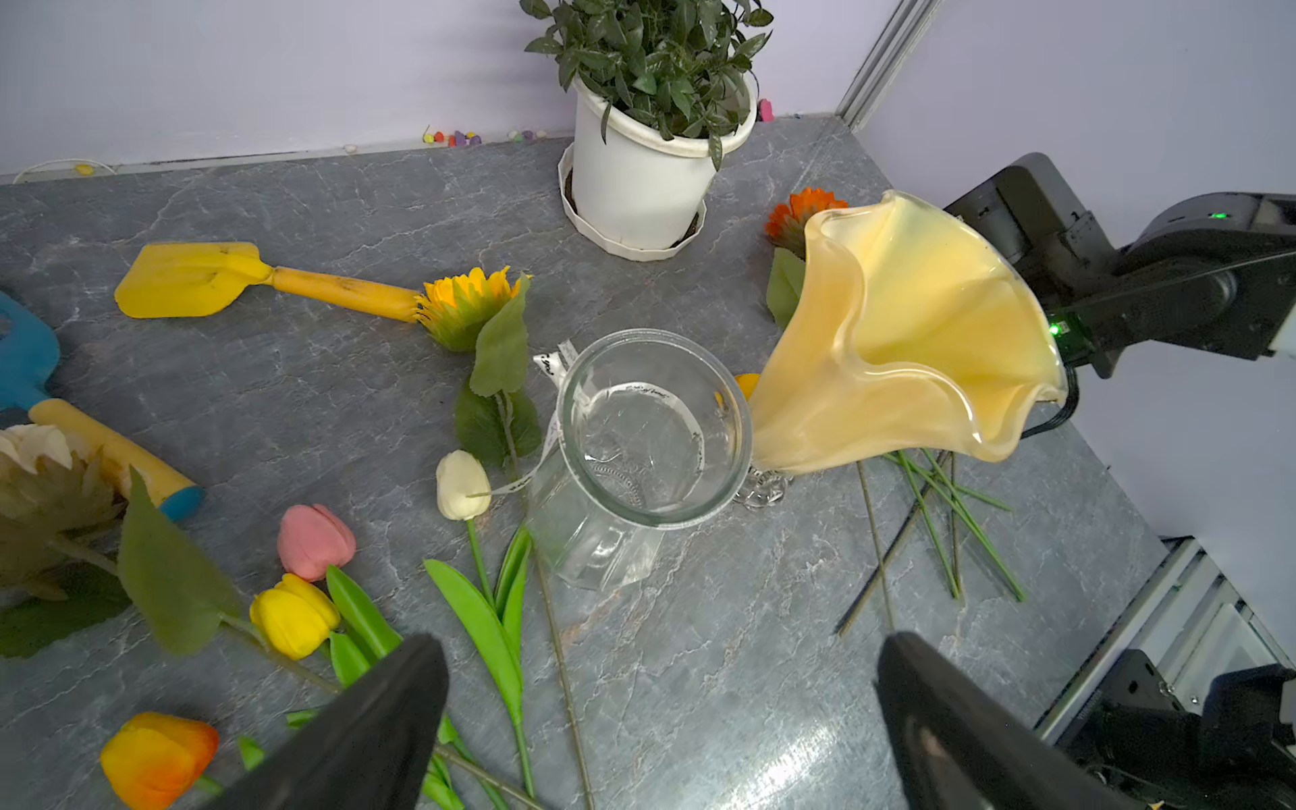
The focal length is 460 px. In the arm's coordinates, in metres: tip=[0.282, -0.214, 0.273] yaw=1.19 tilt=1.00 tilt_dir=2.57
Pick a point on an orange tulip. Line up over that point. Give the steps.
Orange tulip: pixel (159, 752)
Where the gripper would land: (547, 666)
Error right in the picture ≈ -0.189 m
Error up in the picture ≈ -0.036 m
Picture right, in the arm's axes = (cos(yaw), sin(yaw)) = (cos(1.19), sin(1.19)) = (0.372, 0.928)
Picture up, in the arm's axes = (-sin(yaw), cos(yaw)) = (-0.928, 0.372)
Move = error right × picture right + error up × picture up = -0.189 × (0.372, 0.928) + (-0.036) × (-0.928, 0.372) = (-0.037, -0.189) m
New position = tip + move = (0.282, -0.214) + (-0.037, -0.189) = (0.245, -0.403) m
Length of the move = √((-0.037)² + (-0.189)²) = 0.193 m
Lined up already (within 0.02 m)? 0.193 ≥ 0.02, so no
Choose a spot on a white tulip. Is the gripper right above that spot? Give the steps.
White tulip: pixel (461, 476)
Where the gripper would land: (547, 666)
Error right in the picture ≈ -0.073 m
Error up in the picture ≈ 0.107 m
Picture right, in the arm's axes = (cos(yaw), sin(yaw)) = (cos(1.19), sin(1.19)) = (0.372, 0.928)
Picture up, in the arm's axes = (-sin(yaw), cos(yaw)) = (-0.928, 0.372)
Move = error right × picture right + error up × picture up = -0.073 × (0.372, 0.928) + 0.107 × (-0.928, 0.372) = (-0.126, -0.028) m
New position = tip + move = (0.282, -0.214) + (-0.126, -0.028) = (0.156, -0.242) m
Length of the move = √((-0.126)² + (-0.028)²) = 0.129 m
Lined up (within 0.02 m)? 0.129 ≥ 0.02, so no
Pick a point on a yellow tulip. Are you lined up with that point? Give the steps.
Yellow tulip: pixel (294, 614)
Where the gripper would land: (547, 666)
Error right in the picture ≈ -0.147 m
Error up in the picture ≈ 0.024 m
Picture right, in the arm's axes = (cos(yaw), sin(yaw)) = (cos(1.19), sin(1.19)) = (0.372, 0.928)
Picture up, in the arm's axes = (-sin(yaw), cos(yaw)) = (-0.928, 0.372)
Move = error right × picture right + error up × picture up = -0.147 × (0.372, 0.928) + 0.024 × (-0.928, 0.372) = (-0.077, -0.127) m
New position = tip + move = (0.282, -0.214) + (-0.077, -0.127) = (0.205, -0.341) m
Length of the move = √((-0.077)² + (-0.127)²) = 0.149 m
Lined up (within 0.02 m)? 0.149 ≥ 0.02, so no
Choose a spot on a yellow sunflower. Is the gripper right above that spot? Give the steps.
Yellow sunflower: pixel (461, 302)
Where the gripper would land: (547, 666)
Error right in the picture ≈ -0.092 m
Error up in the picture ≈ 0.222 m
Picture right, in the arm's axes = (cos(yaw), sin(yaw)) = (cos(1.19), sin(1.19)) = (0.372, 0.928)
Picture up, in the arm's axes = (-sin(yaw), cos(yaw)) = (-0.928, 0.372)
Move = error right × picture right + error up × picture up = -0.092 × (0.372, 0.928) + 0.222 × (-0.928, 0.372) = (-0.240, -0.003) m
New position = tip + move = (0.282, -0.214) + (-0.240, -0.003) = (0.042, -0.217) m
Length of the move = √((-0.240)² + (-0.003)²) = 0.240 m
Lined up (within 0.02 m)? 0.240 ≥ 0.02, so no
